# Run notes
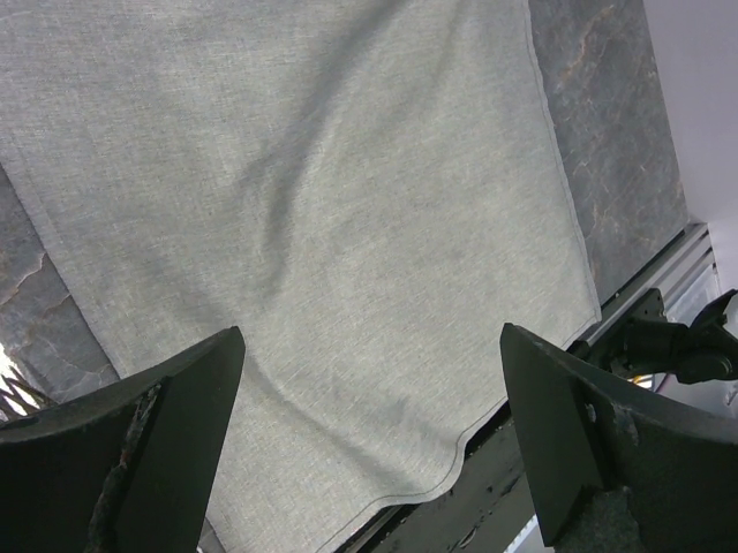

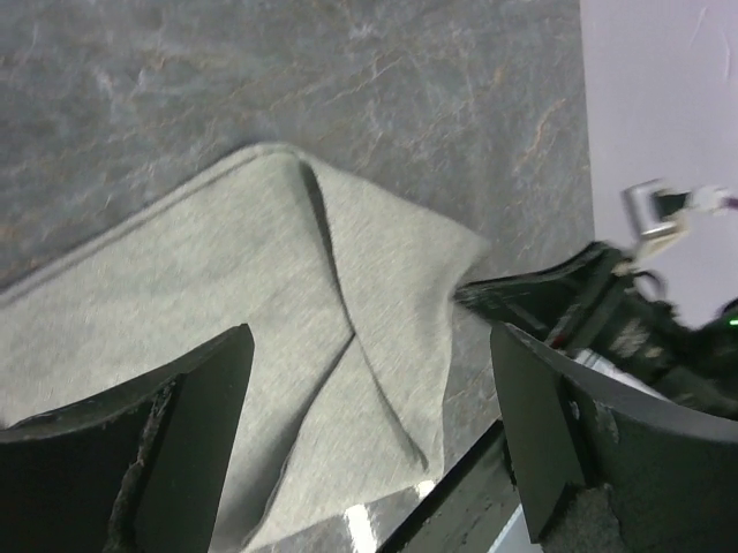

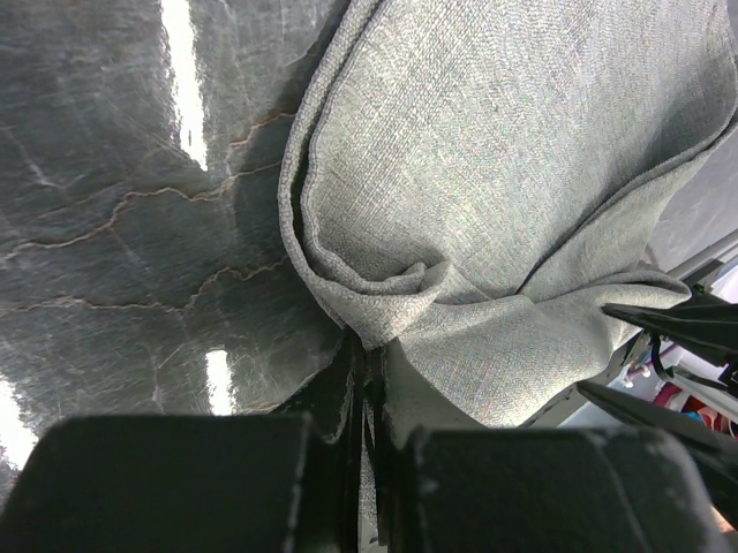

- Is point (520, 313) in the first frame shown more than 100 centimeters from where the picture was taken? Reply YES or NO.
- NO.
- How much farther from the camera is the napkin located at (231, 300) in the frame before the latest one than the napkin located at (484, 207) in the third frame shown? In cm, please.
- 10.0 centimeters.
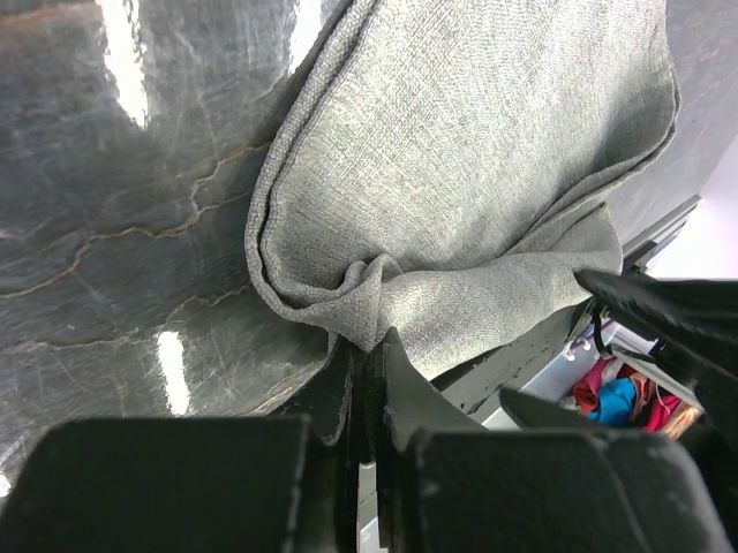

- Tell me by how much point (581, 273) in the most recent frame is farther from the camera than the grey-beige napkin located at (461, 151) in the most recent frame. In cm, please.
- 3.7 centimeters.
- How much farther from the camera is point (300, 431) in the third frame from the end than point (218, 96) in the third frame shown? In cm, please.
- 21.0 centimeters.
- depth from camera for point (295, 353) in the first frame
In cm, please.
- 33.0 centimeters.
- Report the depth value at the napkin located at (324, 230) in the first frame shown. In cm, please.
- 34.3 centimeters.
